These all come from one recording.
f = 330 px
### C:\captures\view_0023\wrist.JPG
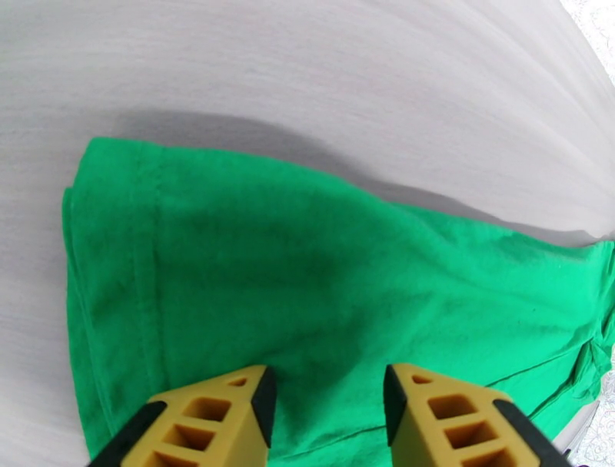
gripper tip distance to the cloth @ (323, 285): 0.032 m
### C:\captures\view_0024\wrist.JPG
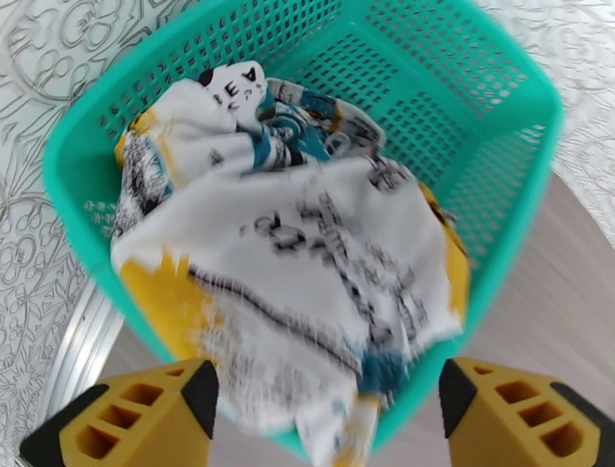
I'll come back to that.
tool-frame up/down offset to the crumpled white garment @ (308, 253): up by 0.009 m
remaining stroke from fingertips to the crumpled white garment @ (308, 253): 0.064 m
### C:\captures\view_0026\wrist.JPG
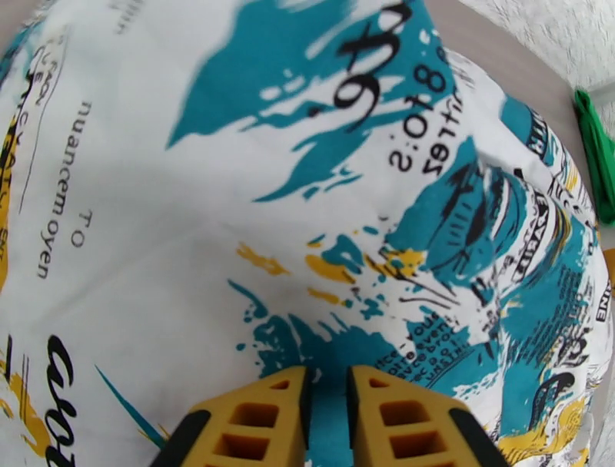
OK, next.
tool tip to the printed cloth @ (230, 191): 0.064 m
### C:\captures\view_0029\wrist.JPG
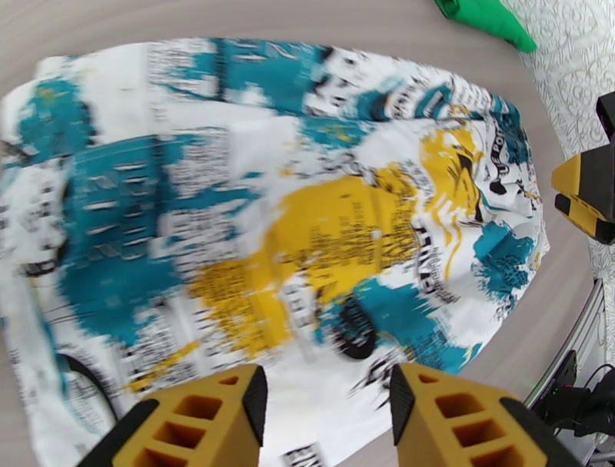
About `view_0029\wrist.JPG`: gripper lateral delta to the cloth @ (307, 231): left by 0.007 m
